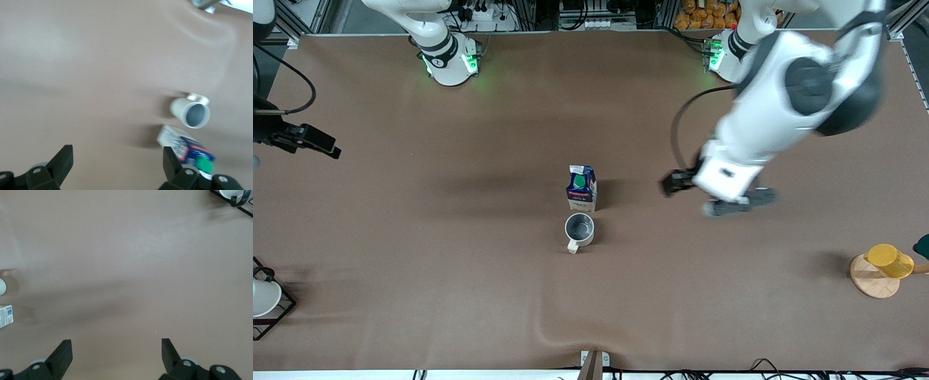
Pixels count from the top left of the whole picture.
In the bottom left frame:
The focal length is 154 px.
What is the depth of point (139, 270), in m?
0.57
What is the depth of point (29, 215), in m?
0.55
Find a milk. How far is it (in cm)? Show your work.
Location: (6, 315)
Edge pixels: (6, 305), (6, 325)
Size in pixels = 325 − 305 = 20 px
Physical size ≈ 7.5 cm
Distance from the camera = focal length × physical size ÷ size in pixels = 154 × 7.5 ÷ 20 = 57.8 cm
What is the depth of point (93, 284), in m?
0.59
